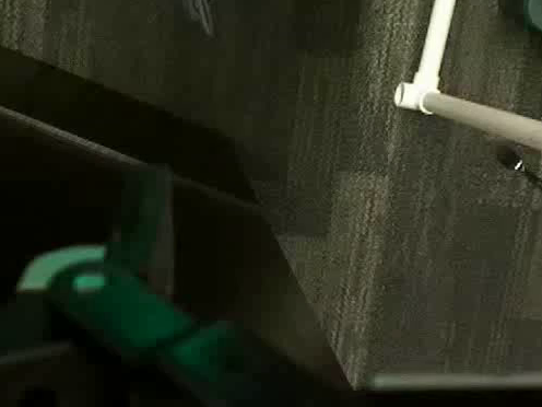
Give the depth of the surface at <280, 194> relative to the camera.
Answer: Approx. 170 centimeters.
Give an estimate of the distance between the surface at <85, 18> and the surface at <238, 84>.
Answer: Approx. 33 centimeters.
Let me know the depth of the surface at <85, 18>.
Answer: Approx. 151 centimeters.
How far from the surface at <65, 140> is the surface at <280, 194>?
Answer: Approx. 88 centimeters.
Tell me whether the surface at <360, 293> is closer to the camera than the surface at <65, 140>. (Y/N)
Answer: N.
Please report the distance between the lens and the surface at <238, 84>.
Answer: Approx. 164 centimeters.
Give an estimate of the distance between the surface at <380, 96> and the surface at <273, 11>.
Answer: Approx. 29 centimeters.
